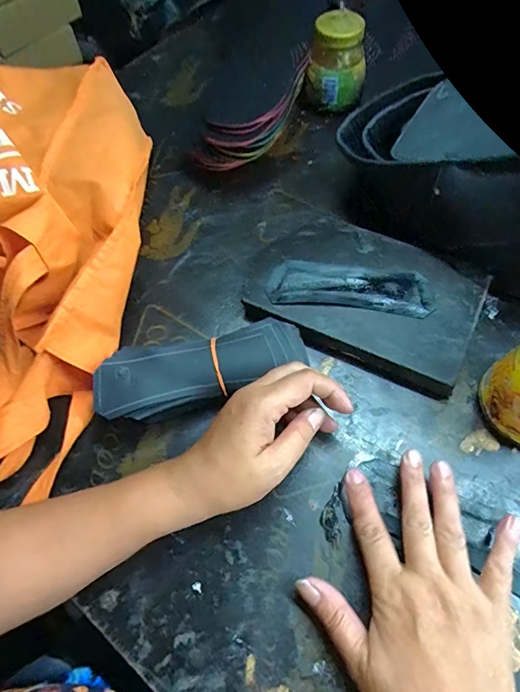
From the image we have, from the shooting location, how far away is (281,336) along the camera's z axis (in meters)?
0.358

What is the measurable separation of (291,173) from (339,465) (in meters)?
0.341

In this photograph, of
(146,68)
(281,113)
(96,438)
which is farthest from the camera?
(146,68)

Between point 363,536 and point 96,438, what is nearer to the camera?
point 363,536

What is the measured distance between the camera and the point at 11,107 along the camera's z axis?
42.1 centimetres

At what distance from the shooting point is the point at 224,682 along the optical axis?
0.888 feet

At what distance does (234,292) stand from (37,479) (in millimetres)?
236

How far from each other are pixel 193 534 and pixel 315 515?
0.093 metres

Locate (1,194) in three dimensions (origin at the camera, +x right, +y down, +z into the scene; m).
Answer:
(-0.214, -0.126, 0.353)

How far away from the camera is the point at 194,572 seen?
30.4 cm

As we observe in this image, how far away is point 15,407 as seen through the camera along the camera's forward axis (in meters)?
0.321

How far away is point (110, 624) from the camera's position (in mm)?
291

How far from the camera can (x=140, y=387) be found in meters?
0.332

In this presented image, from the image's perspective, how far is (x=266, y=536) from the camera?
31.2cm

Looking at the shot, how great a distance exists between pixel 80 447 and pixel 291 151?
0.406 metres

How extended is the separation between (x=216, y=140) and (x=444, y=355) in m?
0.308

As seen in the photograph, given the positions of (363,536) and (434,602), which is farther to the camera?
(363,536)

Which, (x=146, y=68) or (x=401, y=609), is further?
(x=146, y=68)

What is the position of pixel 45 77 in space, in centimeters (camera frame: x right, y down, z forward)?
(-23.8, -29.8, 47.1)

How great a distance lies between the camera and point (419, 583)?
26.6 centimetres

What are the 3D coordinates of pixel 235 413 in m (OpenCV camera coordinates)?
(-0.017, 0.047, 0.292)

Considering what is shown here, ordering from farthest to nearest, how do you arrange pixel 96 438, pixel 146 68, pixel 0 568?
pixel 146 68, pixel 96 438, pixel 0 568

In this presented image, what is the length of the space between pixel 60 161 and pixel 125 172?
59 mm
